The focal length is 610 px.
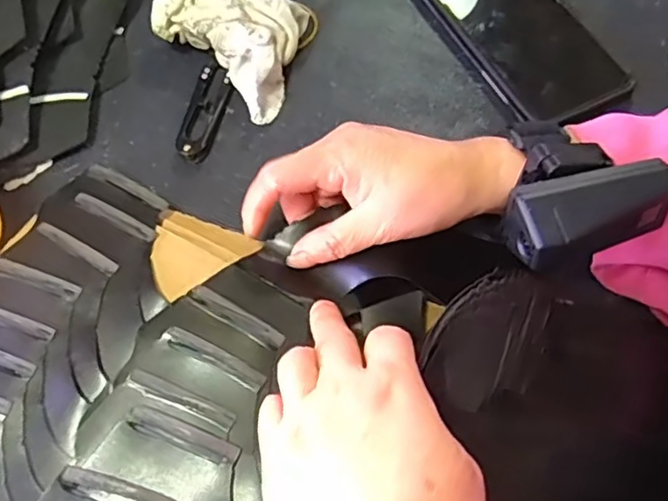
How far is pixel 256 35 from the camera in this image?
0.348 metres

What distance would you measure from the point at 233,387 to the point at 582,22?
1.035 feet

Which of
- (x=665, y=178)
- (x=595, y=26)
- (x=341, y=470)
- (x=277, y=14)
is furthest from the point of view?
(x=595, y=26)

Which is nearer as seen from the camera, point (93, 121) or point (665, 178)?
point (665, 178)

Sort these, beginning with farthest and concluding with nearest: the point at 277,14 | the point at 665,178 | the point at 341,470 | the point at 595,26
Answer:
the point at 595,26, the point at 277,14, the point at 665,178, the point at 341,470

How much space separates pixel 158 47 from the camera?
38.0 cm

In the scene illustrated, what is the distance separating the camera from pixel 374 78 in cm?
38.2

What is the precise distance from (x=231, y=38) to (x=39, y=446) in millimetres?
237

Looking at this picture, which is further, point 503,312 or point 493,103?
point 493,103

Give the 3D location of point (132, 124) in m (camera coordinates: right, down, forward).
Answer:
(-0.123, -0.077, 0.362)

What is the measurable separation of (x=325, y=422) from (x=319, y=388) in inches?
0.80

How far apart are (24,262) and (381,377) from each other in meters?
0.196

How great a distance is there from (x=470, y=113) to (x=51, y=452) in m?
0.286

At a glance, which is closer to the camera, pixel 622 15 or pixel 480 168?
pixel 480 168

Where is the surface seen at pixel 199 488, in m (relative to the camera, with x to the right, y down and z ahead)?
(-0.056, 0.098, 0.261)

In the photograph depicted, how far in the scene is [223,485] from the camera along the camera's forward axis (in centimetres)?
26.1

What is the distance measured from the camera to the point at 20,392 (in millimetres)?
276

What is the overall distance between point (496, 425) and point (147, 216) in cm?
19.7

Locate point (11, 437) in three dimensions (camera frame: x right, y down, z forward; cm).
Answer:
(-14.1, 8.1, 26.9)

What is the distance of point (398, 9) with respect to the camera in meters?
0.404

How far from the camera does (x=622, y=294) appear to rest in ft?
1.069

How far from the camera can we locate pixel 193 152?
0.347 metres

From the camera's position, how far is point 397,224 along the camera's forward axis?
29.4cm
